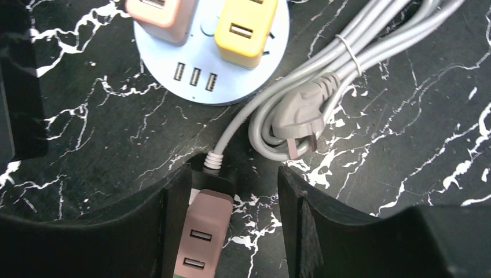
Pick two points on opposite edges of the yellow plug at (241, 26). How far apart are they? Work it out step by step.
Real size ~ 2.6 cm
Edge pixels: (219, 20), (267, 35)
Apparent size = sqrt((267 - 219)**2 + (35 - 20)**2) = 50 px
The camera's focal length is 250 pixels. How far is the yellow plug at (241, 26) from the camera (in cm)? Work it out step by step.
Depth = focal length * real size / apparent size = 250 * 2.6 / 50 = 13.0 cm
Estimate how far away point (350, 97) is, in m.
0.20
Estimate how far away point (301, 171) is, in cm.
21.2
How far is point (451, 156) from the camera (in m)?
0.21
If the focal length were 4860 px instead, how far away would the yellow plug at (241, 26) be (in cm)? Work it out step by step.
Depth = focal length * real size / apparent size = 4860 * 2.6 / 50 = 252.7 cm
